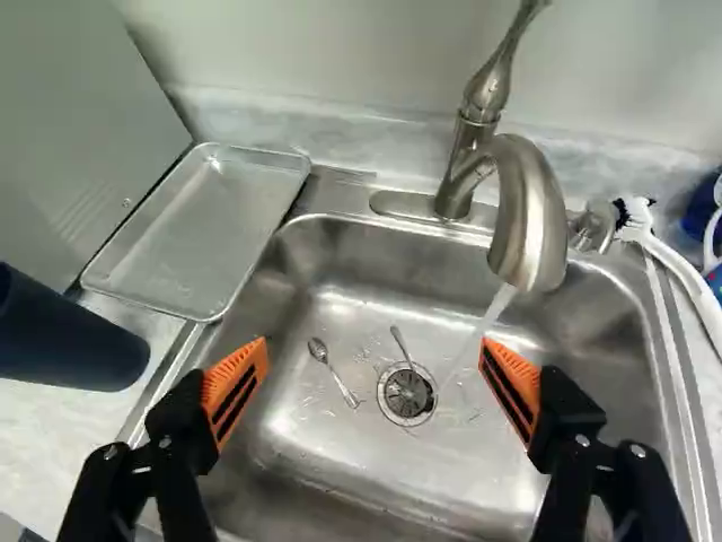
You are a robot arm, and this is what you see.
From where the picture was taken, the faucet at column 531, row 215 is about 17.7 cm away.
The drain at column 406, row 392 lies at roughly 51.1 cm from the camera.
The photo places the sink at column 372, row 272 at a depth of 51.6 cm.
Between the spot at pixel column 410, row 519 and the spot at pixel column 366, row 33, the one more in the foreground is the spot at pixel column 366, row 33.
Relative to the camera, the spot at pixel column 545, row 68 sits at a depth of 32.7 cm.
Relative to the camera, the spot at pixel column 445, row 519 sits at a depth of 40.9 cm.
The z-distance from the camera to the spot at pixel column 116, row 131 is 36.8 cm.
